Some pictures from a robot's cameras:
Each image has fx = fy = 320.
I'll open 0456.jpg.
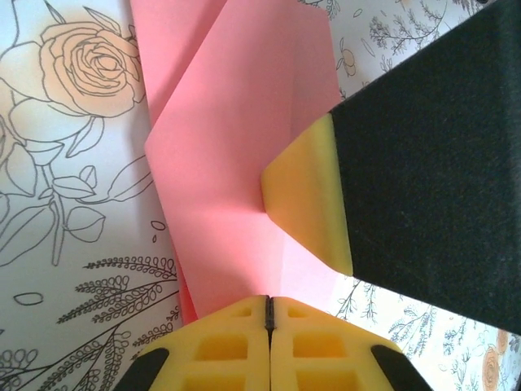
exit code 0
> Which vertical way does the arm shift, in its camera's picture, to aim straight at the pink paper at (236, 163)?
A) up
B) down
A
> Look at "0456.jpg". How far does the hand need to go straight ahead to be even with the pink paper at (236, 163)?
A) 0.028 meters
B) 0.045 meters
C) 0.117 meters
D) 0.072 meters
A
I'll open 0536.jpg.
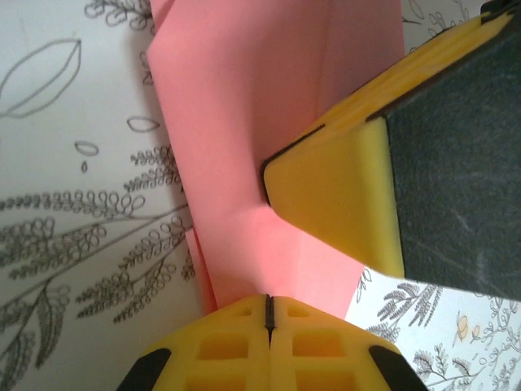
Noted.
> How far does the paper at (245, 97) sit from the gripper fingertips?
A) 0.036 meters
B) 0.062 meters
B
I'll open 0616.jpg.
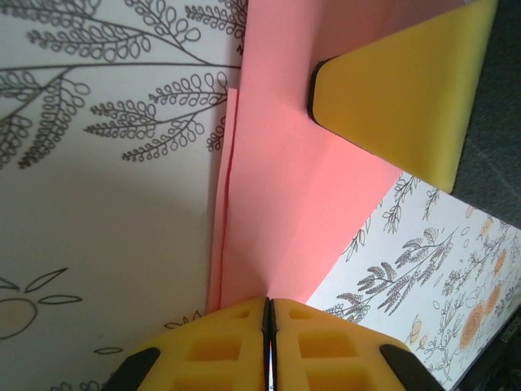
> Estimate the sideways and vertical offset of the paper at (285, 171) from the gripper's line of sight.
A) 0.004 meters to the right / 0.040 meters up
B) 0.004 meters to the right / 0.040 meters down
A
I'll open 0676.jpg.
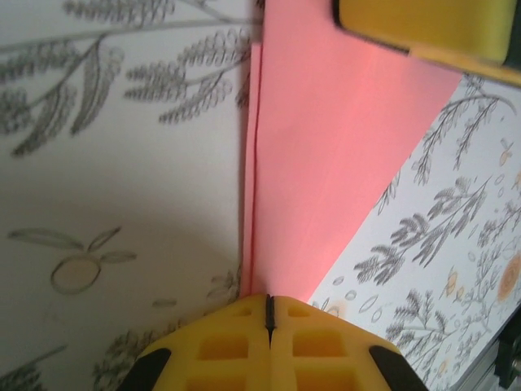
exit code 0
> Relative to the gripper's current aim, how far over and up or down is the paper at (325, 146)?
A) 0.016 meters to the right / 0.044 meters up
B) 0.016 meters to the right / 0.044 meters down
A
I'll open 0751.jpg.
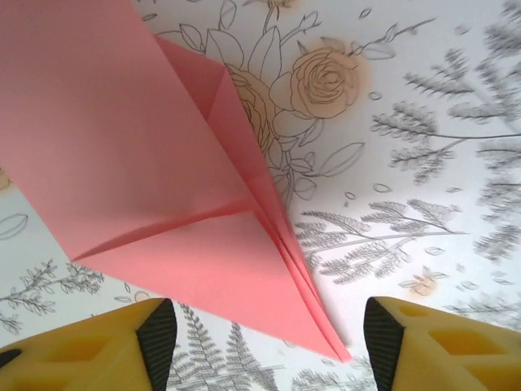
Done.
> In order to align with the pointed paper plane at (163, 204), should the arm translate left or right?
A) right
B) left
B
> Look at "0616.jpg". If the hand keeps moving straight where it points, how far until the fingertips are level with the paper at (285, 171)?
0.012 meters.
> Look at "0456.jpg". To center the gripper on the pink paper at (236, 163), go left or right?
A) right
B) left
B
